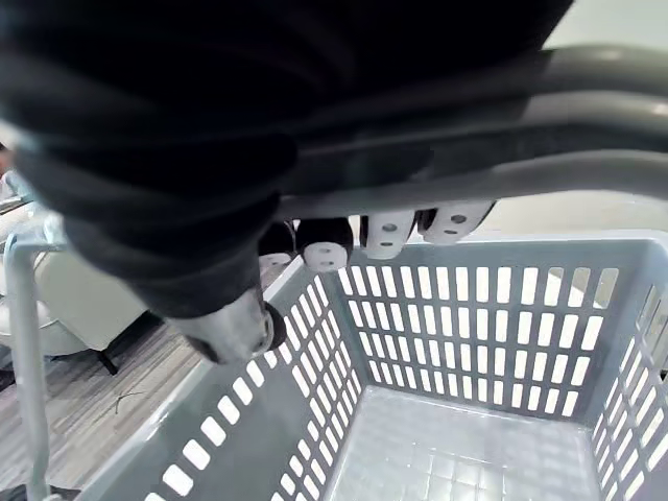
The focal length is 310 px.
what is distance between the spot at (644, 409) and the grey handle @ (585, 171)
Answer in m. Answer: 0.216 meters
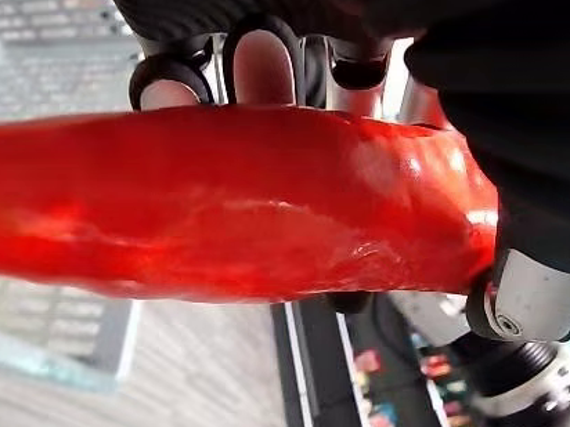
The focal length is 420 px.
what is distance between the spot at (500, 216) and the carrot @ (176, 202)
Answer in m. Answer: 0.067 meters
